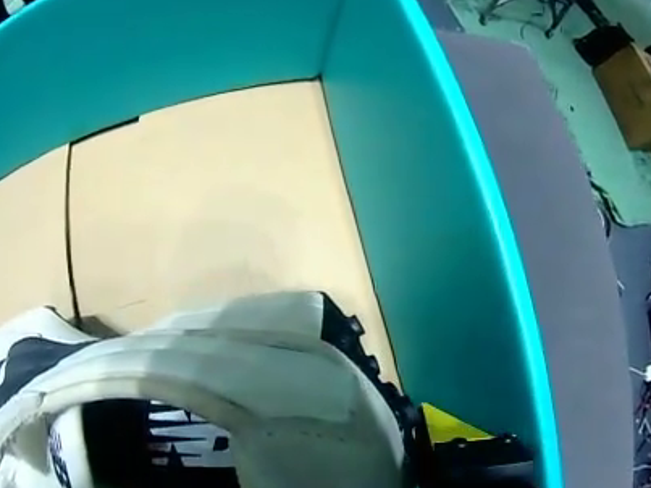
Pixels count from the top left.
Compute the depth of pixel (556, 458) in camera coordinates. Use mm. 81 mm
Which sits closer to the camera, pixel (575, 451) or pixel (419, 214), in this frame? pixel (419, 214)
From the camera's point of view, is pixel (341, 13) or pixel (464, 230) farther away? pixel (341, 13)
